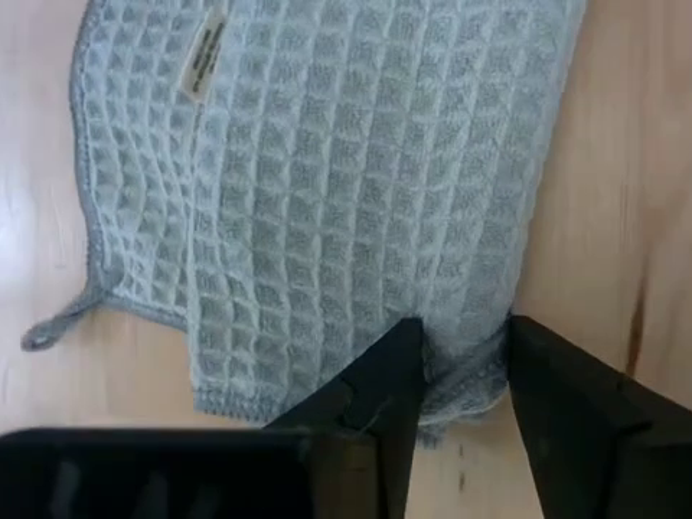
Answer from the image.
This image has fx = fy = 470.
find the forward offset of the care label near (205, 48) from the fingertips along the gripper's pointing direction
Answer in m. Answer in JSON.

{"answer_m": 0.04}

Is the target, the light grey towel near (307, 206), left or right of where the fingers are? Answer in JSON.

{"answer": "left"}

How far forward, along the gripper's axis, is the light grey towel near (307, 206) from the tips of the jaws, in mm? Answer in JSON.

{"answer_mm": 16}

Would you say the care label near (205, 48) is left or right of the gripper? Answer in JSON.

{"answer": "left"}

